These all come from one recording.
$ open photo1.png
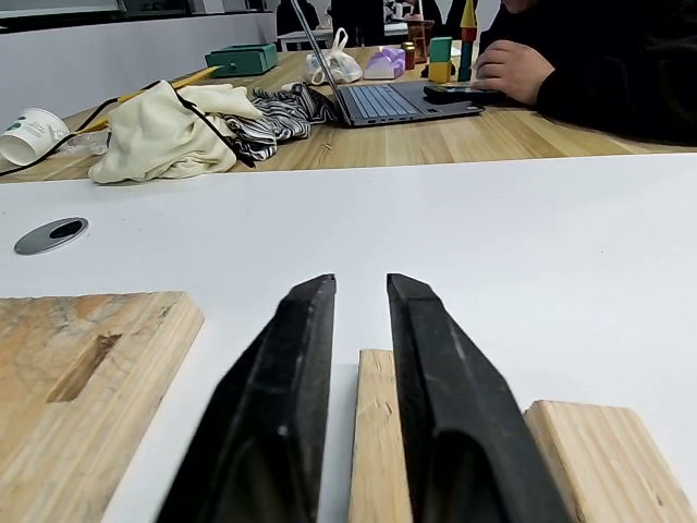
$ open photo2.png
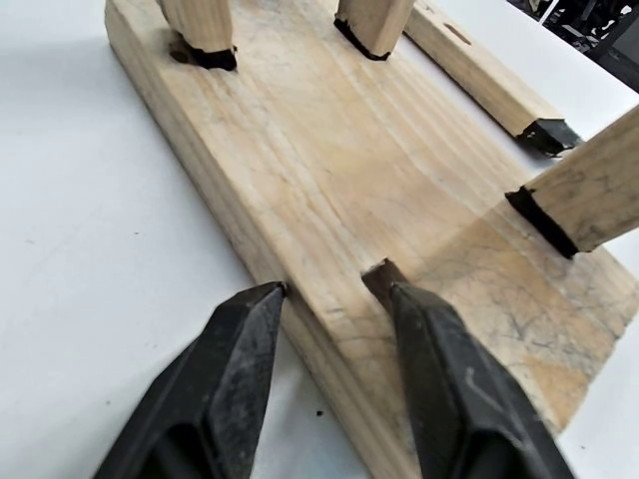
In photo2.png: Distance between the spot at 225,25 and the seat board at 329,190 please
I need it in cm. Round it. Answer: 9
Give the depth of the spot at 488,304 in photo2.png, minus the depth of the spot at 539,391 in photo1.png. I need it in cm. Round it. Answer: -5
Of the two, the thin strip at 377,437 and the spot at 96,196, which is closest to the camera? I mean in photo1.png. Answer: thin strip at 377,437
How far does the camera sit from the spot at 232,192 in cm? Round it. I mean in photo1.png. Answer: 37
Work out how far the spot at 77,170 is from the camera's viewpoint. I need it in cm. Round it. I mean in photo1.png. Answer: 47
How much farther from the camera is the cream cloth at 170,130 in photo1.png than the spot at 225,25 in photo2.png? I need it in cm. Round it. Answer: 25
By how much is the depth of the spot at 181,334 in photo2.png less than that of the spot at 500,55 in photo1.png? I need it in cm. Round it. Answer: 47
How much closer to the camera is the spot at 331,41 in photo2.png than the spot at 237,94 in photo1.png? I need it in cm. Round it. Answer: 27
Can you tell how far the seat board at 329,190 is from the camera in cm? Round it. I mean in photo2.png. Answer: 12
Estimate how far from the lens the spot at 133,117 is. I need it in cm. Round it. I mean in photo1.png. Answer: 37
